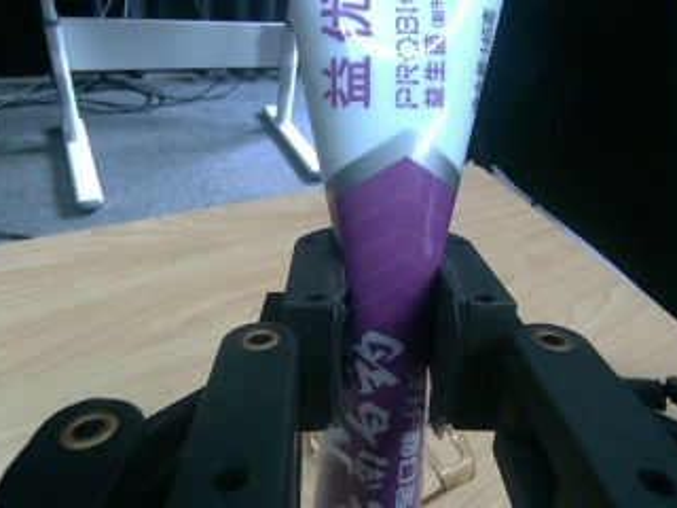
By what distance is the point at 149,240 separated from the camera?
16.13 inches

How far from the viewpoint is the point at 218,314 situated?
362 millimetres

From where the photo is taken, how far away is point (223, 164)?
5.321ft

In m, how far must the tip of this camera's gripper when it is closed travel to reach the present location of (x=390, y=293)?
0.024

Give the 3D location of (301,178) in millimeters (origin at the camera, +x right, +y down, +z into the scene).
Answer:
(-132, -267, 1633)

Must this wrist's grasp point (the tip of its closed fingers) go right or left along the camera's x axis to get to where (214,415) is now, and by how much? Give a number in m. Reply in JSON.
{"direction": "left", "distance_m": 0.025}

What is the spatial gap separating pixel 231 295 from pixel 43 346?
5.36 inches

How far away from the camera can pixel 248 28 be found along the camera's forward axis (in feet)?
5.077

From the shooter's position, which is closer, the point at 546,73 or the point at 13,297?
the point at 13,297

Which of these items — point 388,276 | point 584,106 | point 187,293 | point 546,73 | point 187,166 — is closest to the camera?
point 388,276

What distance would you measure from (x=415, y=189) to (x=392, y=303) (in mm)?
22

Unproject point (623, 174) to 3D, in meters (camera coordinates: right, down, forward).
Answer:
(0.759, -0.212, 1.222)

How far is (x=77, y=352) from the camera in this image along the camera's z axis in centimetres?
31.5

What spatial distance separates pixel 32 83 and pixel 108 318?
190.2 centimetres

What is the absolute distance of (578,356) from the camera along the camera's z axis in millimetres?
69

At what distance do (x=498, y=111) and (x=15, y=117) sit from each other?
5.520 feet

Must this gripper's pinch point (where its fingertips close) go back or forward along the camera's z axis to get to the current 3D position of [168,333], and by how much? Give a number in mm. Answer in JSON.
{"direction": "forward", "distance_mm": 229}

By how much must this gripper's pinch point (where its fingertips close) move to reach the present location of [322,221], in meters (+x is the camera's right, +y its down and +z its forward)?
(-0.026, -0.036, 0.365)

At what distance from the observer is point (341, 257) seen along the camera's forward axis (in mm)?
91

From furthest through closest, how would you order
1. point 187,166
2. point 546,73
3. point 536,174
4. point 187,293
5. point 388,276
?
point 187,166 > point 536,174 > point 546,73 > point 187,293 > point 388,276

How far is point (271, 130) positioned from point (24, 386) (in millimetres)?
1675

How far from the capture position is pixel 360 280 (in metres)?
0.089

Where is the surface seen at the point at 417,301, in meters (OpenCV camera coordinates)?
(0.015, 0.009, 0.089)

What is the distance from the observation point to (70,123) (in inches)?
57.10

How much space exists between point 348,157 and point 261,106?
6.672 feet

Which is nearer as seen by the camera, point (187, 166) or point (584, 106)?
point (584, 106)

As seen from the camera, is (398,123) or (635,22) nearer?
(398,123)
